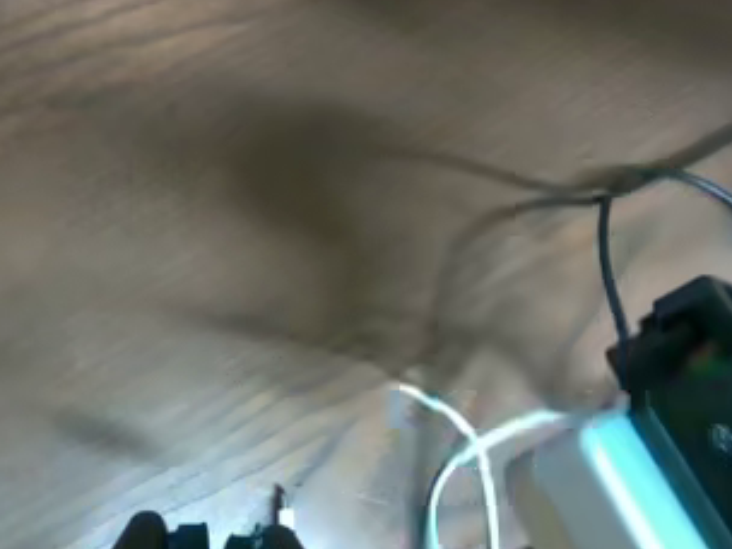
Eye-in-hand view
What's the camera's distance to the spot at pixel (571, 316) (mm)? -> The depth is 406 mm.
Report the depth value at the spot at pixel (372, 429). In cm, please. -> It's about 36.0 cm away.
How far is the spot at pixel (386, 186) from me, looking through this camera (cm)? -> Looks like 38.0 cm.
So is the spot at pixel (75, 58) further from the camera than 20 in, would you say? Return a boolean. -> false
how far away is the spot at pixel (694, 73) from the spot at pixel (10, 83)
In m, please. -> Best guess: 0.353 m.
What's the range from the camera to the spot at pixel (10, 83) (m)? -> About 0.321 m from the camera.
